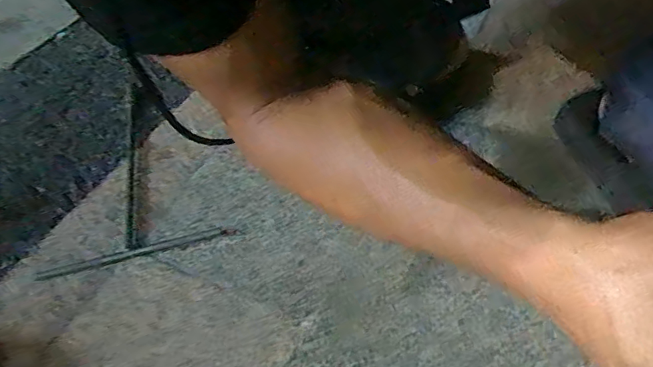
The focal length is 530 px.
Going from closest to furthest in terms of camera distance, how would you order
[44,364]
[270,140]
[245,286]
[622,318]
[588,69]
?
[622,318], [270,140], [44,364], [245,286], [588,69]

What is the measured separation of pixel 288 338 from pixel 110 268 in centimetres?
19.3

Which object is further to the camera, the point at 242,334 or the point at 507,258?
the point at 242,334

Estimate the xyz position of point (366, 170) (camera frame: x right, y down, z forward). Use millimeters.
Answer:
(22, -7, 291)

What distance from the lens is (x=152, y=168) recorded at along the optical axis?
1.993ft

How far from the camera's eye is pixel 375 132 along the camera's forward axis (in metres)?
0.294

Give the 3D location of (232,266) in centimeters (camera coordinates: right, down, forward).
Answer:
(-9.0, 8.0, 51.0)

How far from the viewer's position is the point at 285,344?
0.451 metres

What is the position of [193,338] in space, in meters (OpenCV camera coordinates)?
(-0.113, 0.132, 0.455)

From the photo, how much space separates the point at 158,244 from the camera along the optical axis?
1.761ft

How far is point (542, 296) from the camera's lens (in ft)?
0.737

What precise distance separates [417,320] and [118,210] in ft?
1.119

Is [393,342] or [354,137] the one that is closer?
[354,137]

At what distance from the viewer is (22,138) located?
2.222ft

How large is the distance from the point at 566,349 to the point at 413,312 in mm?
123

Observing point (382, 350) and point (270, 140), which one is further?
point (382, 350)

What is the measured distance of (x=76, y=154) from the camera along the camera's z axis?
0.645 m

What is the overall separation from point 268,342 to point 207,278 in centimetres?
9.3

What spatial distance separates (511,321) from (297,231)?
21.3 cm

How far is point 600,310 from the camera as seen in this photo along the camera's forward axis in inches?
7.98

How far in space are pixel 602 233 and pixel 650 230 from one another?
1.6 cm

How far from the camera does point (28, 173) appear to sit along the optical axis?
2.094 feet

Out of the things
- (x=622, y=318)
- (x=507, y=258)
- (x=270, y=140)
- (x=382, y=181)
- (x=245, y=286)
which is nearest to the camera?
(x=622, y=318)
